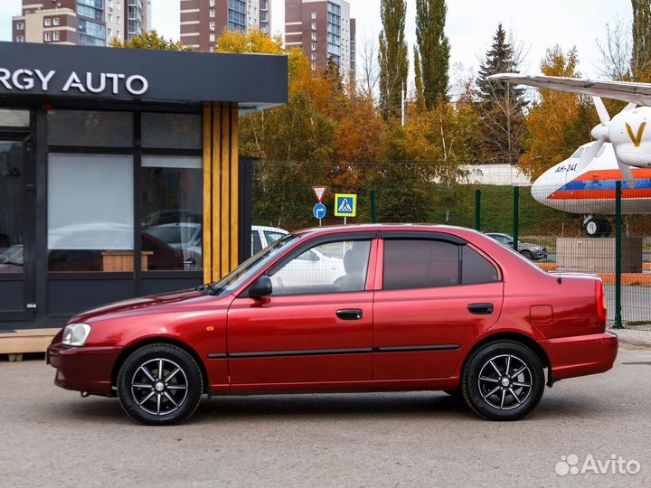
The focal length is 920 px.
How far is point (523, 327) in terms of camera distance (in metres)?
7.65

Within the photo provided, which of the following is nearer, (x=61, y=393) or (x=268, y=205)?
(x=61, y=393)

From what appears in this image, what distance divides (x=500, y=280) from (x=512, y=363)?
2.32 ft

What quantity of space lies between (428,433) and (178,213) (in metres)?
6.47

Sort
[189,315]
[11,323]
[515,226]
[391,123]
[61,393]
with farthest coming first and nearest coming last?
[391,123] → [515,226] → [11,323] → [61,393] → [189,315]

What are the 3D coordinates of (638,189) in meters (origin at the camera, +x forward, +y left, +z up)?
(29.39, -10.06, 1.76)

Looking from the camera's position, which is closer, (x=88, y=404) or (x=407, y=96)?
(x=88, y=404)

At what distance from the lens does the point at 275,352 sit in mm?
7418

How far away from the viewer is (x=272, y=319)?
7422mm

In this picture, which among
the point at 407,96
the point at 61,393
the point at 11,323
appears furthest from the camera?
the point at 407,96

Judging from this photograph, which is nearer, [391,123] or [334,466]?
[334,466]

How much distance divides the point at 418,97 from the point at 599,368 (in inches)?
2157

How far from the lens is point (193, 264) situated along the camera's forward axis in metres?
12.8

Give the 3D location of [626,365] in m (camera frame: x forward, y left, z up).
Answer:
(11.14, -3.66, -1.48)

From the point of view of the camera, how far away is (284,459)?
6355 millimetres

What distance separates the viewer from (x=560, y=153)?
149 feet

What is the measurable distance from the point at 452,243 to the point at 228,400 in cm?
265

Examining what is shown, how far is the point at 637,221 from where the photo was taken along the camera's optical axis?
3148cm

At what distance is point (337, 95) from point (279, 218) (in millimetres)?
39445

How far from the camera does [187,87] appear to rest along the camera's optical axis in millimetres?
11992

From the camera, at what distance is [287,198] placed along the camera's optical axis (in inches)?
662

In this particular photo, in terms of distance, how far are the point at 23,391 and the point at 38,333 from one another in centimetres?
238

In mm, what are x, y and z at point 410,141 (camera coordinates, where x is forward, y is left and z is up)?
(42844, -3958, 4805)
